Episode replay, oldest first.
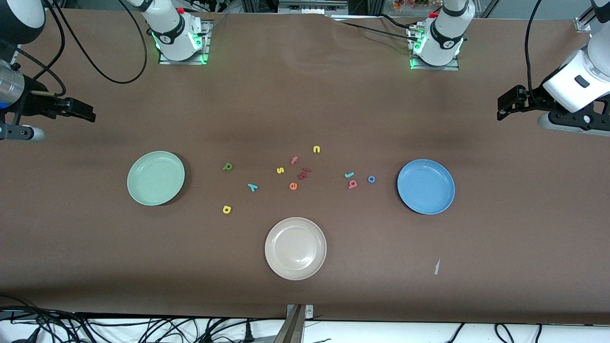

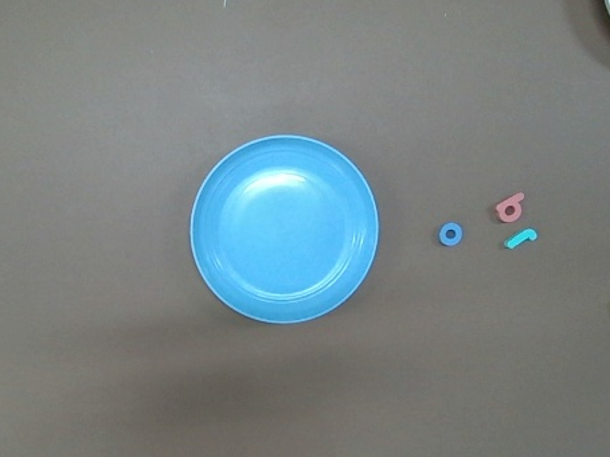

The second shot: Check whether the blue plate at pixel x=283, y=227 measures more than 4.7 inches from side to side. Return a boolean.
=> true
